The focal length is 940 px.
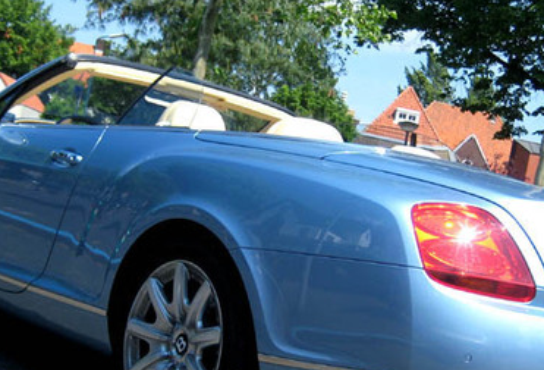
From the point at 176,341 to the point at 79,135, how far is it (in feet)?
4.32

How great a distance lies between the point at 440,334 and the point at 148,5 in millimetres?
32089

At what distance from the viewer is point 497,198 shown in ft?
10.1

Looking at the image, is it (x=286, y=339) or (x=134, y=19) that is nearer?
(x=286, y=339)

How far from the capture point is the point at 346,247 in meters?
3.00

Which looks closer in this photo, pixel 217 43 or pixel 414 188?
pixel 414 188

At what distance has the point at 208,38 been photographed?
19232 millimetres

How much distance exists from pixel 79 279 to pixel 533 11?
21234mm

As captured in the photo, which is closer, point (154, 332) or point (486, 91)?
point (154, 332)

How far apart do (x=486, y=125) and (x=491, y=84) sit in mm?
54640

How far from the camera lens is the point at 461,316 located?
279 centimetres

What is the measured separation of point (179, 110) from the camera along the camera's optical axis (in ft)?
14.5

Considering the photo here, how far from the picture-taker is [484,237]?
9.63ft

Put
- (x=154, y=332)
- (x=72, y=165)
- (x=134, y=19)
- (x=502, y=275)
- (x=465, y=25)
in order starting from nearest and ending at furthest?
1. (x=502, y=275)
2. (x=154, y=332)
3. (x=72, y=165)
4. (x=465, y=25)
5. (x=134, y=19)

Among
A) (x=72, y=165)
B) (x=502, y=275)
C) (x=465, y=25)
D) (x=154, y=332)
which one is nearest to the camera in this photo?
(x=502, y=275)

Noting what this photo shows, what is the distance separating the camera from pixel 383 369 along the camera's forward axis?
2.85 m

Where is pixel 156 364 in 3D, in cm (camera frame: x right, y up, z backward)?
(-43, -67, -348)

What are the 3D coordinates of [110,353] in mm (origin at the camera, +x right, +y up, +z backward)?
(-642, -668, -3736)

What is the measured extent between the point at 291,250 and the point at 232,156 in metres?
0.60

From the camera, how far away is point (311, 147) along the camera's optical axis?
3.56 metres

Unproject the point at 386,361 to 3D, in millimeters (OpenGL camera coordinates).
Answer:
(348, -538, -2845)

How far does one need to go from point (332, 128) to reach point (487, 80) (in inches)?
880

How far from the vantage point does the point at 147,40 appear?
1378 inches
